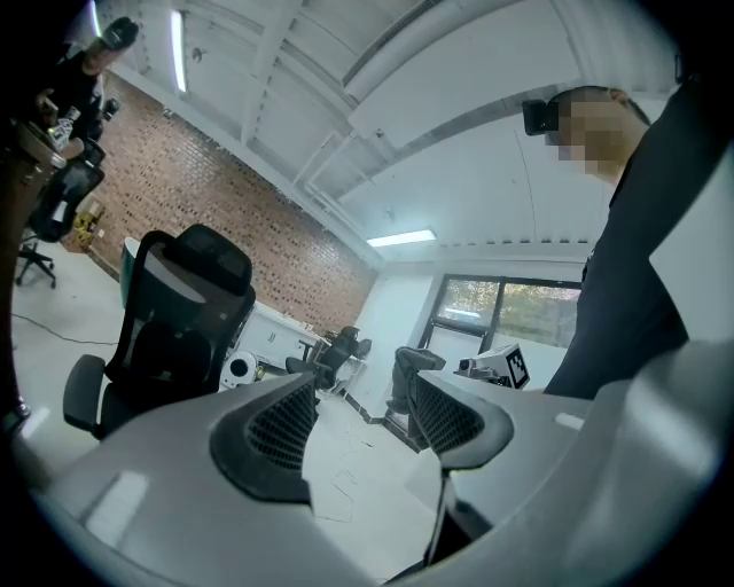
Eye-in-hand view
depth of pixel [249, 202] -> 2.21 metres
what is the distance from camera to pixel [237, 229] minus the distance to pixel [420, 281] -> -0.93 metres
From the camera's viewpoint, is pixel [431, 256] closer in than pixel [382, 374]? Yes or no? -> no
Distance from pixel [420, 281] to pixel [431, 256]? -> 0.51 metres
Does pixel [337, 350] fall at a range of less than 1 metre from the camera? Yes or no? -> no
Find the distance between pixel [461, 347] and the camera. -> 2.32 metres
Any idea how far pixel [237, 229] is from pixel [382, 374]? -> 3.14 metres
